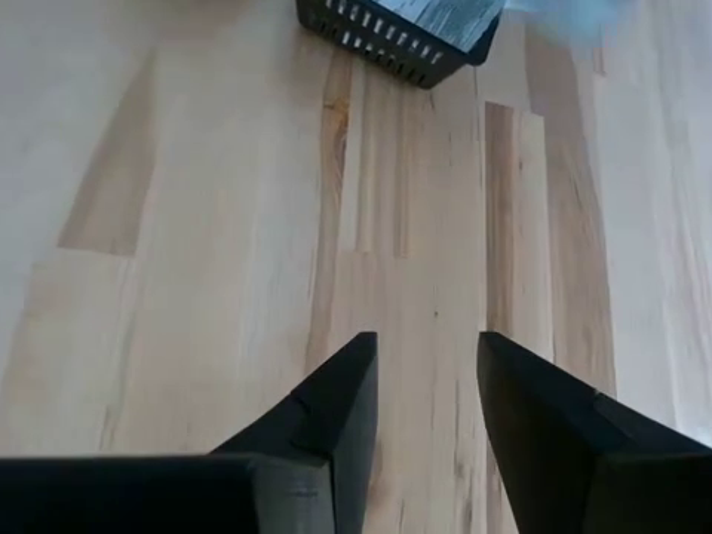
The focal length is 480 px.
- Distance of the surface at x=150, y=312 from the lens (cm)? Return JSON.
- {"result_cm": 22.5}
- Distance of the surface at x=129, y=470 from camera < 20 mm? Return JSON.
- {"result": false}
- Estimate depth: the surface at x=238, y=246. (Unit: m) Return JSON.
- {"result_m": 0.242}
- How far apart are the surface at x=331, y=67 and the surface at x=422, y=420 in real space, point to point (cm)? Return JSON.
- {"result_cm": 20.4}
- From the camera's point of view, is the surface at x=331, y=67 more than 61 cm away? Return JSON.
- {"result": false}
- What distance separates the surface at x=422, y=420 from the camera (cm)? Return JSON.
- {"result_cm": 24.4}
